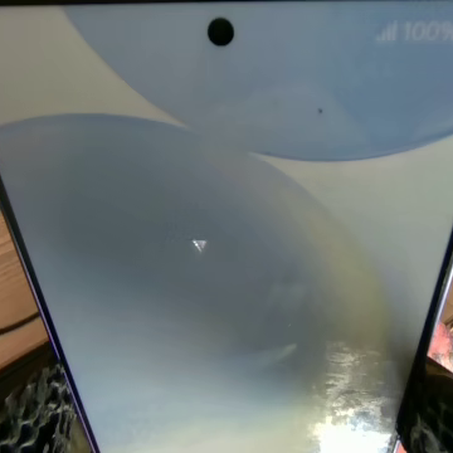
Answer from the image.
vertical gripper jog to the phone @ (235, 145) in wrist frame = Up by 56 millimeters.
